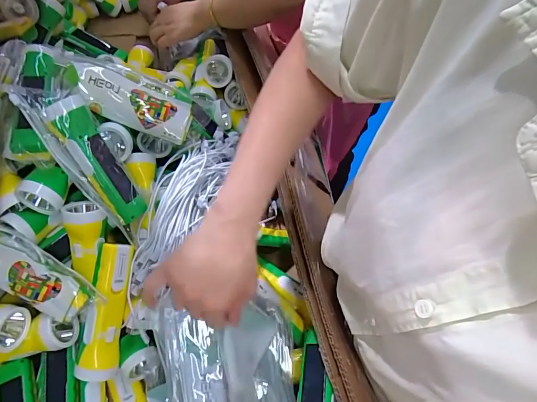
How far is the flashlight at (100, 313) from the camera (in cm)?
44.1
